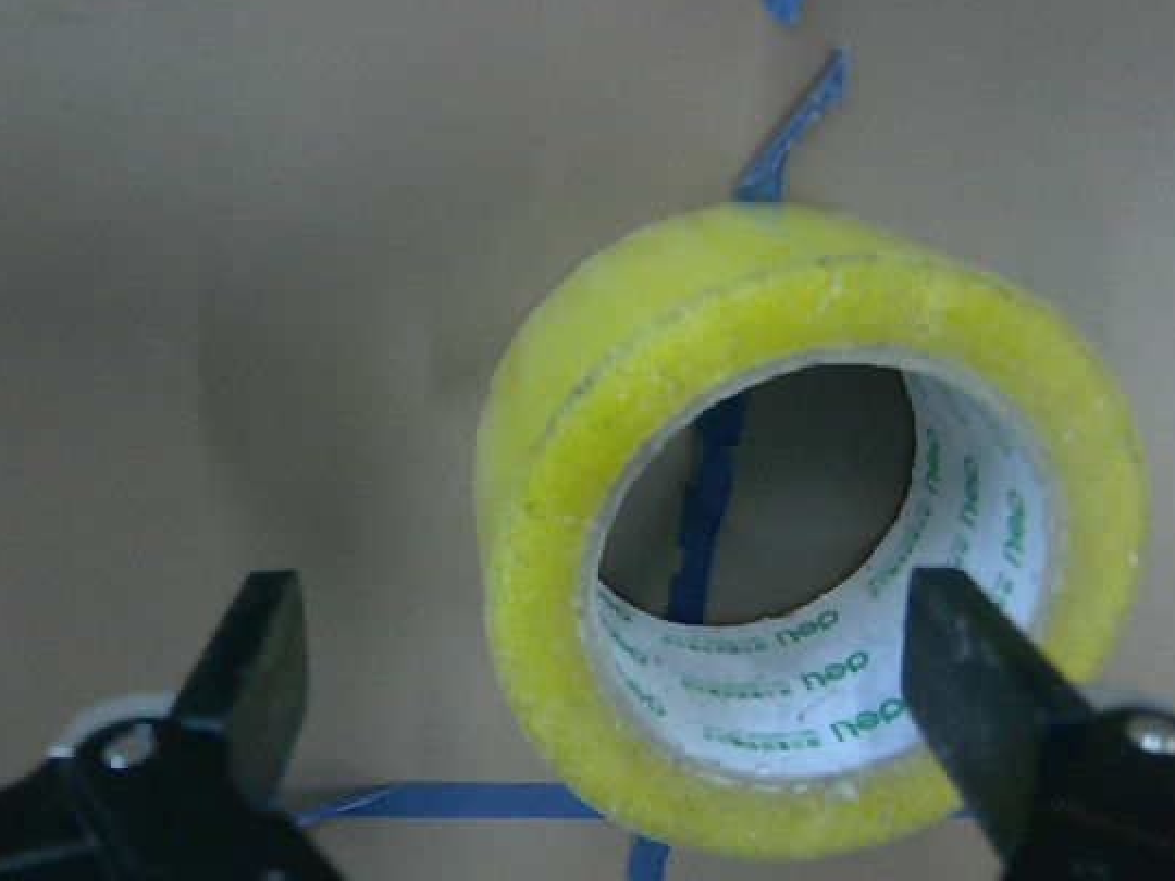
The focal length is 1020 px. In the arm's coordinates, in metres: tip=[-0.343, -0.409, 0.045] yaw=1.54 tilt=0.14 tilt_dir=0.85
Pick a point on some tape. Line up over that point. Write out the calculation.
Tape: pixel (760, 738)
Spot straight below the gripper: (599, 595)
Error right in the picture ~ 0.031 m
Error up in the picture ~ -0.040 m
Picture right, in the arm's axes = (cos(yaw), sin(yaw)) = (cos(1.54), sin(1.54)) = (0.031, 1.000)
Picture up, in the arm's axes = (-sin(yaw), cos(yaw)) = (-1.000, 0.031)
Move = error right * picture right + error up * picture up = 0.031 * (0.031, 1.000) + (-0.040) * (-1.000, 0.031) = (0.041, 0.030) m
Target = tip + move = (-0.343, -0.409) + (0.041, 0.030) = (-0.302, -0.379) m
Distance to move = sqrt(0.041**2 + 0.030**2) = 0.051 m
Lined up before the move (within 0.02 m)? 0.051 >= 0.02, so no
